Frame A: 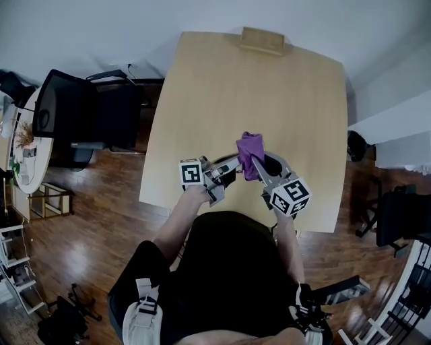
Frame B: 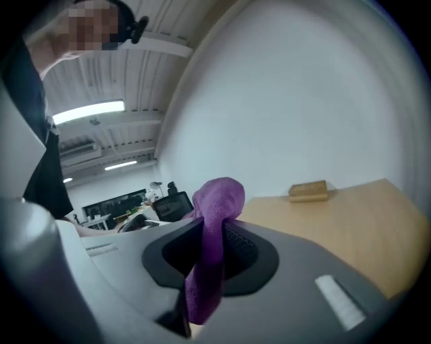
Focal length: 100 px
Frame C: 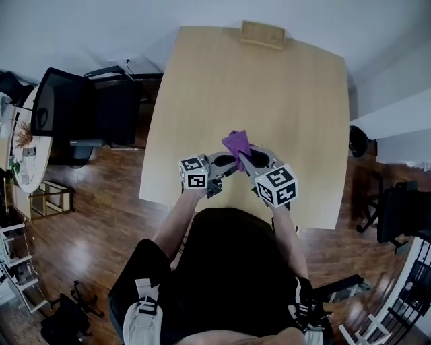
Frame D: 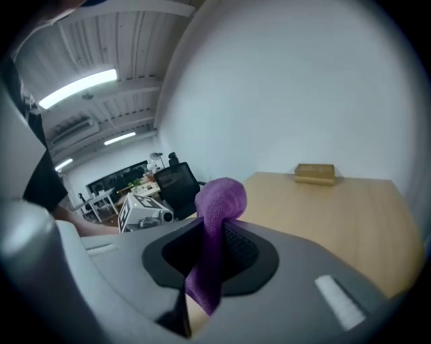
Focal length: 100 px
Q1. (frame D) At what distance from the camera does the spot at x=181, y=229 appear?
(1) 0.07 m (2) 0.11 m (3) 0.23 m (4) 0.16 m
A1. (1) 0.07 m

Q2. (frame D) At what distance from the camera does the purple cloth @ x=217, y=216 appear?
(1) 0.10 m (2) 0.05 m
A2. (1) 0.10 m

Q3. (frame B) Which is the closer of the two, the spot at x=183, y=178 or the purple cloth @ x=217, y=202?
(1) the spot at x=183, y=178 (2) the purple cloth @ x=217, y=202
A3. (2) the purple cloth @ x=217, y=202

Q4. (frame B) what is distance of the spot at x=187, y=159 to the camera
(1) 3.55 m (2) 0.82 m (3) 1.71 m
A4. (3) 1.71 m

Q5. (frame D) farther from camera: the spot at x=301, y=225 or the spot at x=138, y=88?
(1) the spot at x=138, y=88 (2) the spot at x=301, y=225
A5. (1) the spot at x=138, y=88

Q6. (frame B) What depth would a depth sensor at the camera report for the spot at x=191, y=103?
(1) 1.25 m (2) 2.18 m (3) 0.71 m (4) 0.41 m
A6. (1) 1.25 m

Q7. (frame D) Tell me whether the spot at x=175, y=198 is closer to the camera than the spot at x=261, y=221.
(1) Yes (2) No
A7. (2) No

